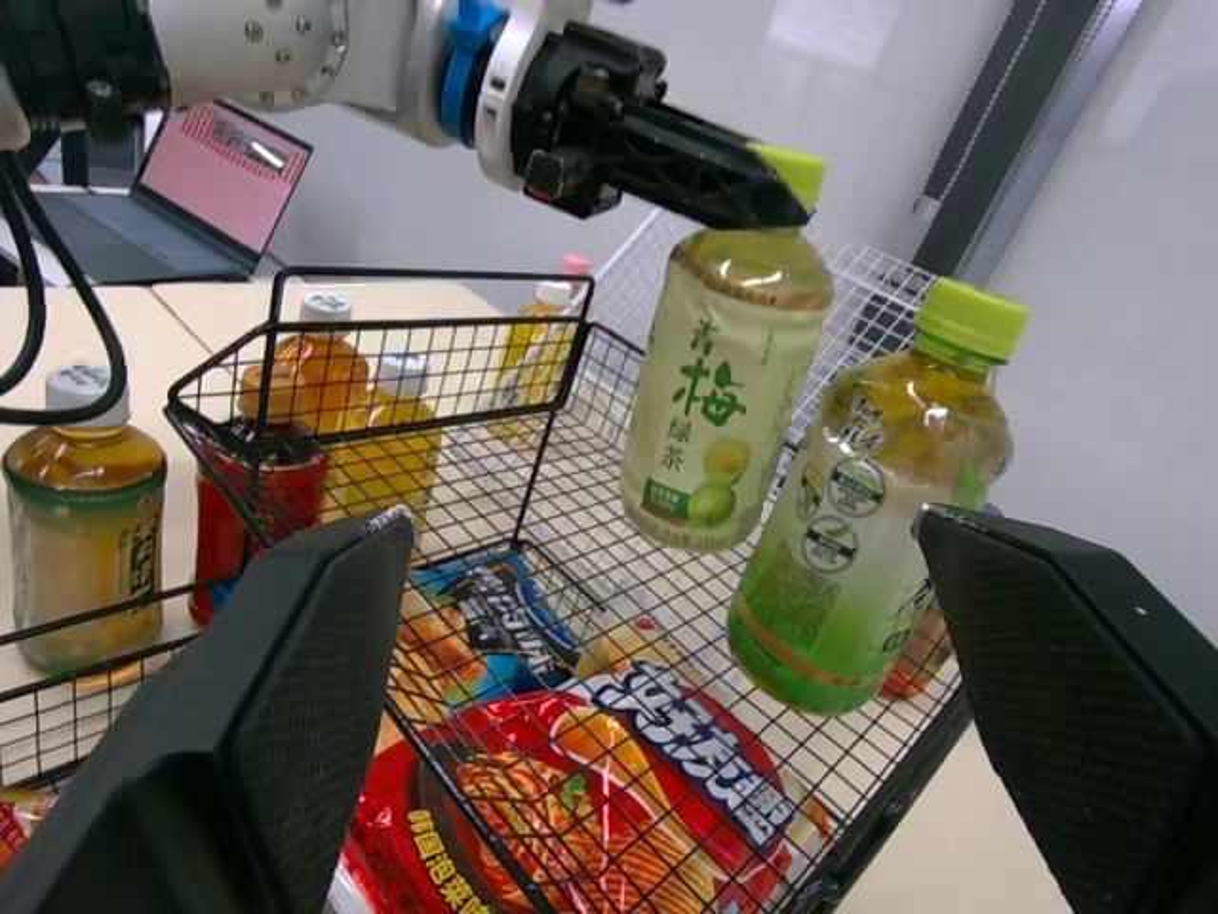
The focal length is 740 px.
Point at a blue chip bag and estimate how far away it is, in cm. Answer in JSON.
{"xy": [491, 642], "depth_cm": 34.3}
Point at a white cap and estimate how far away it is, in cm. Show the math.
Pixel: (404, 372)
Endpoints: (377, 376), (425, 376)
Span in pixels = 425 - 377 = 48 px
Actual span: about 2.5 cm
Depth = focal length * actual span / span in pixels = 740 * 2.5 / 48 = 38.5 cm
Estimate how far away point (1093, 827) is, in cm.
6.9
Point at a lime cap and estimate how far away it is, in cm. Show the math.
Pixel: (965, 315)
Endpoints: (927, 300), (1018, 337)
Span in pixels = sqrt((1018 - 927)^2 + (337 - 300)^2) = 98 px
Actual span: about 2.8 cm
Depth = focal length * actual span / span in pixels = 740 * 2.8 / 98 = 21.1 cm
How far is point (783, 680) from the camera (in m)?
0.262
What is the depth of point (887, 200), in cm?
75.4
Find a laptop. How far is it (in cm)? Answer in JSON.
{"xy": [196, 157], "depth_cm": 117.6}
